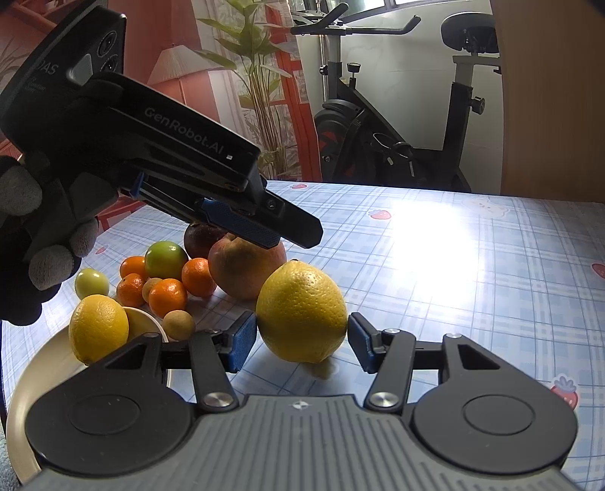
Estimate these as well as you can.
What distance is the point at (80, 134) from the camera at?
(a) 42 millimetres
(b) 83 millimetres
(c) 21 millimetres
(b)
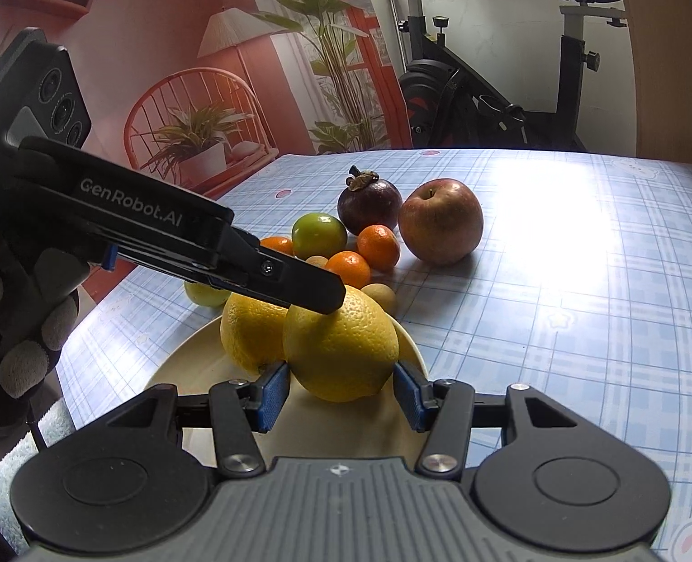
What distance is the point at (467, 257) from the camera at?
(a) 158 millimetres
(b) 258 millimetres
(b)
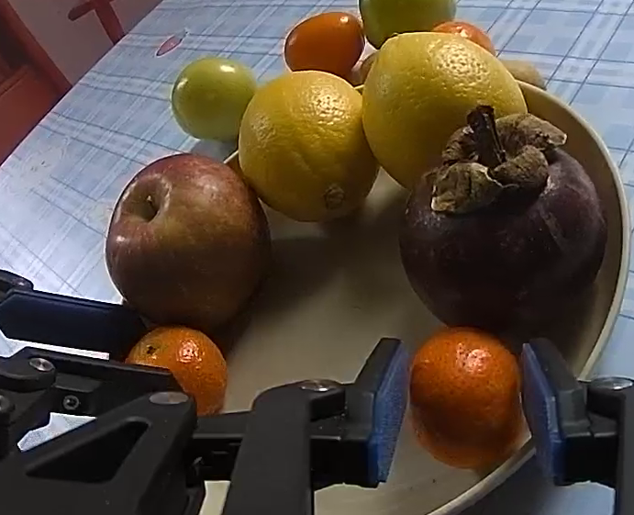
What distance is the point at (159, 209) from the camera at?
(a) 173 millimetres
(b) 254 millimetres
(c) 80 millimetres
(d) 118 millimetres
(b)
